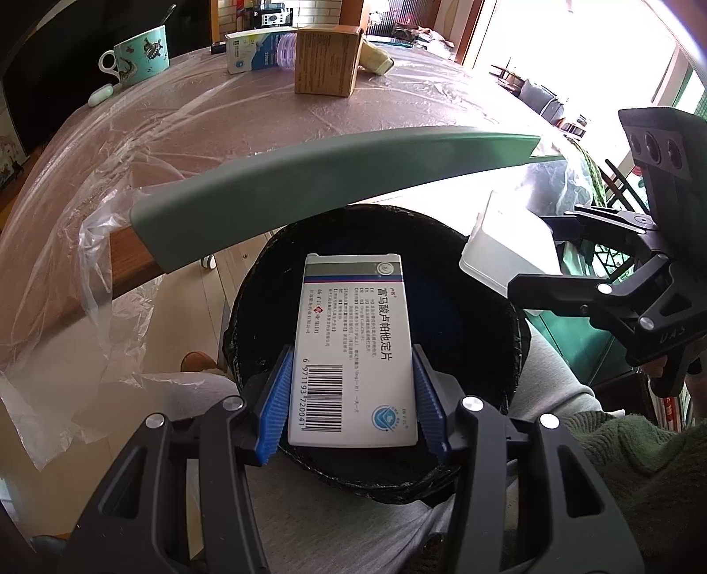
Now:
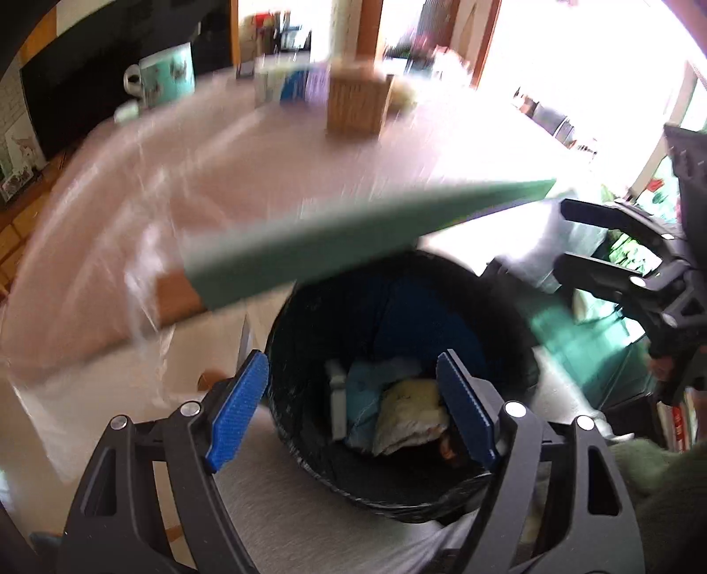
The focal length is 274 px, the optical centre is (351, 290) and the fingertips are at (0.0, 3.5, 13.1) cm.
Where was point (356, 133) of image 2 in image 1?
[325, 92]
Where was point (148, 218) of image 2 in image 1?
[110, 185]
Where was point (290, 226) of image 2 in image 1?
[242, 169]
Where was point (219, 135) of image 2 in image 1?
[188, 104]
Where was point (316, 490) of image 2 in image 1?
[288, 469]
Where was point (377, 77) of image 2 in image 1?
[348, 31]
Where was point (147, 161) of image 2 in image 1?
[115, 134]
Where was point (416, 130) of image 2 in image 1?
[389, 93]
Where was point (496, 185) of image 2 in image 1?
[470, 131]
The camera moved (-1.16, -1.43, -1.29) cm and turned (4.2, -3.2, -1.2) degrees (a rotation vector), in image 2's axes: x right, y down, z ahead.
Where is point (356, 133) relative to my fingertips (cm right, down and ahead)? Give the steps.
In image 1: (325, 92)
Lens distortion: too large to triangulate
Depth ≈ 19.6 cm
Right of the camera ≈ 0.4 cm
Down from the camera ≈ -12.8 cm
From the fingertips = (right, down, depth) - fingertips = (0.4, -12.8, 19.6) - (0.0, 3.5, 13.1) = (0.4, -16.3, 6.5) cm
If I closed now, would that point be between the fingertips? no
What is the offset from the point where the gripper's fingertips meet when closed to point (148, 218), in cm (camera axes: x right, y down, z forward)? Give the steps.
In image 1: (110, 185)
Lens distortion: too large to triangulate
Depth ≈ 13.6 cm
Right of the camera ≈ -13.0 cm
Down from the camera ≈ -4.7 cm
From the fingertips = (right, down, depth) - fingertips = (-13.0, -4.7, 13.6) - (0.0, 3.5, 13.1) = (-13.0, -8.2, 0.5) cm
If I closed now, would that point be between the fingertips? no
